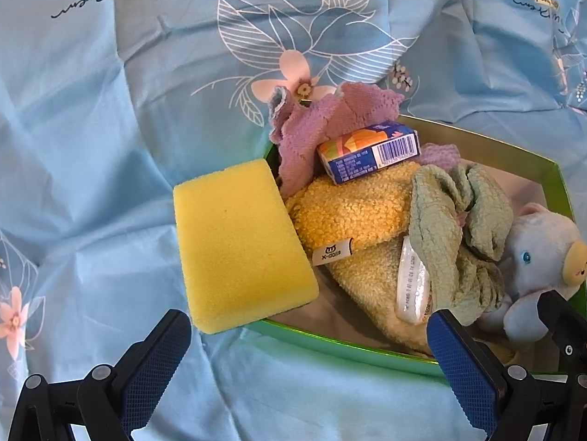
### Would the yellow sponge make it through a 3 centimetres-wide passage?
nope

### i need the depth for the yellow sponge
Use a full sentence.
In this image, the depth of the yellow sponge is roughly 13.9 centimetres.

### How far is the green box from me, looking through this camera? Use a full sentence.
Measured from the camera, the green box is 13.6 centimetres away.

